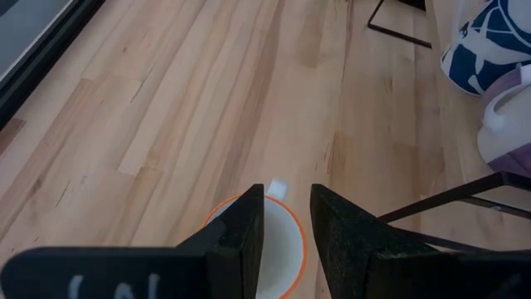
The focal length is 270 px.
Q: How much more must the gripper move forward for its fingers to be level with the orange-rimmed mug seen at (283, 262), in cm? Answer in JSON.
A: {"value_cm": 7.4}
